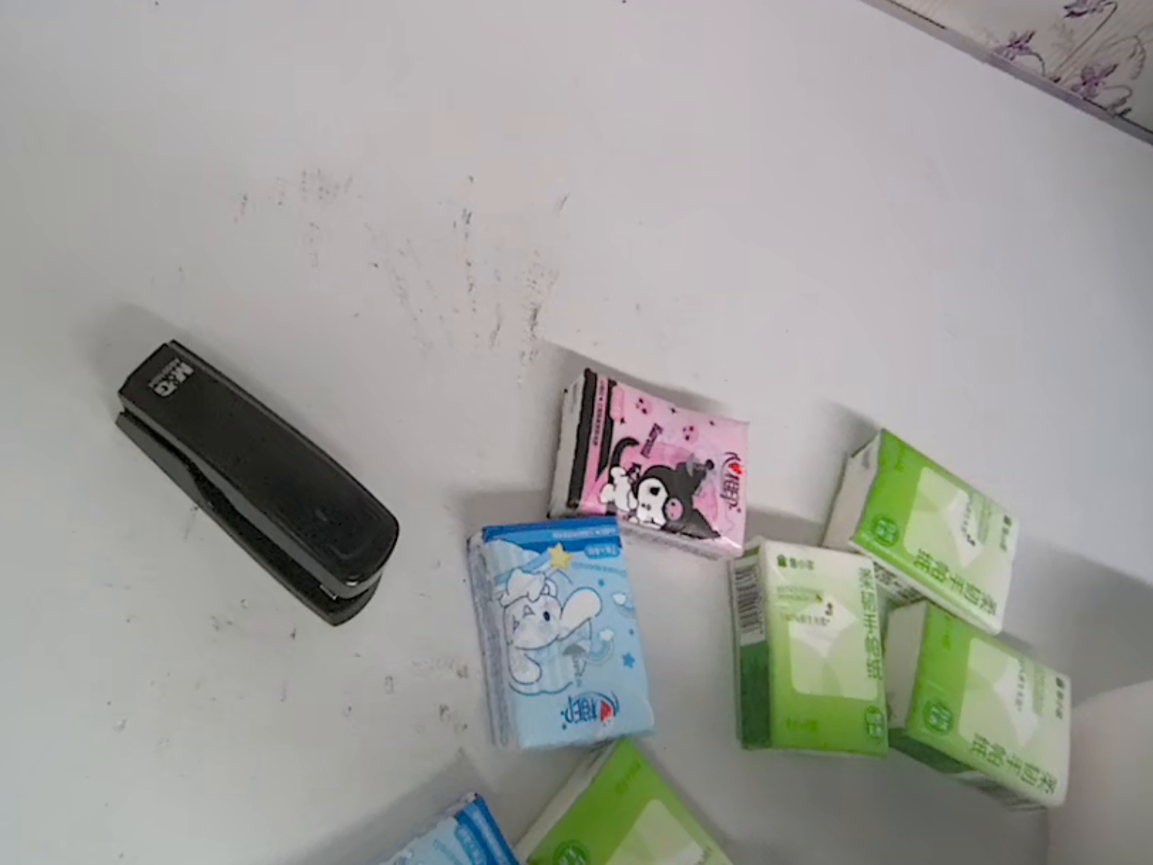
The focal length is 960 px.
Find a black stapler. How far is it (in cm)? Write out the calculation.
Pixel: (254, 473)
Opposite edges: (142, 365), (376, 585)
Size in pixels = √((376 − 142)² + (585 − 365)²) = 321 px
Physical size ≈ 10.2 cm
Depth = focal length × physical size / size in pixels = 960 × 10.2 / 321 = 30.5 cm
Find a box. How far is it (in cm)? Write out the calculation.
Pixel: (804, 591)
Opposite edges: (735, 652), (881, 646)
Size in pixels = √((881 − 735)² + (652 − 646)²) = 146 px
Physical size ≈ 5.7 cm
Depth = focal length × physical size / size in pixels = 960 × 5.7 / 146 = 37.5 cm
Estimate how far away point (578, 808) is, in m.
0.319
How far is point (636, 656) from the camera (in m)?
0.341
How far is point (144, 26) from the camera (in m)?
0.392
